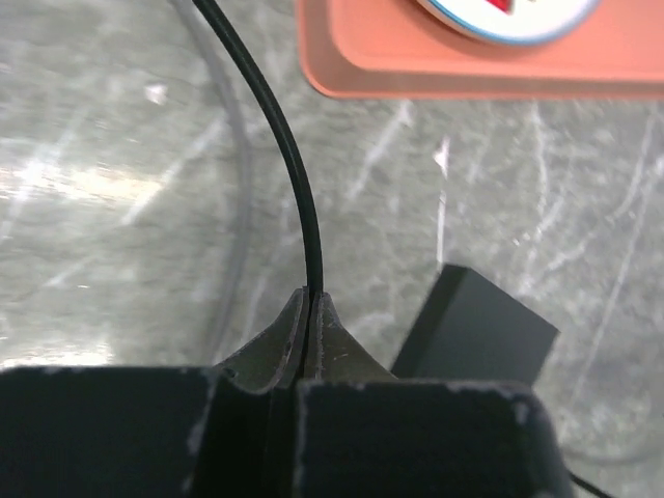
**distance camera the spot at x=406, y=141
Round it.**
26 centimeters

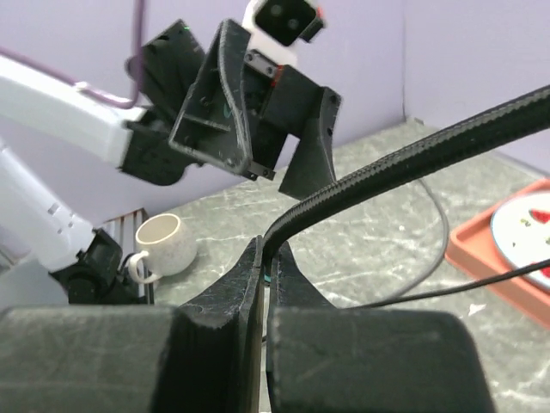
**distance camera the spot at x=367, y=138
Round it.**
85 centimeters

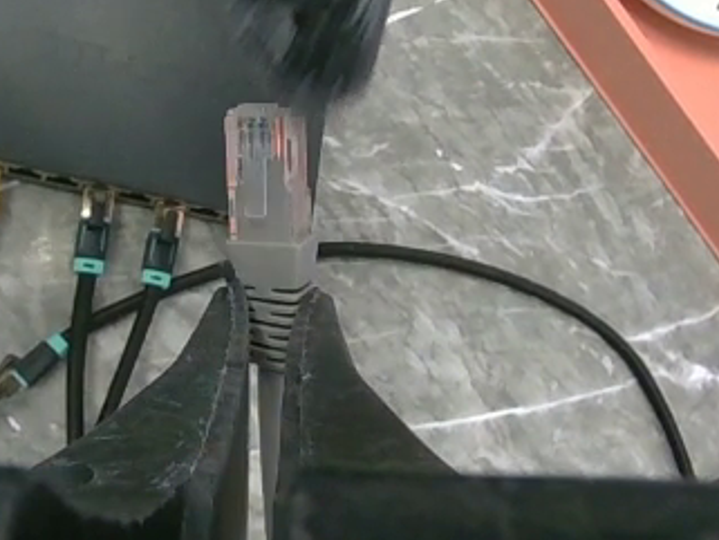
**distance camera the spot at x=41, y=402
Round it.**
33 centimeters

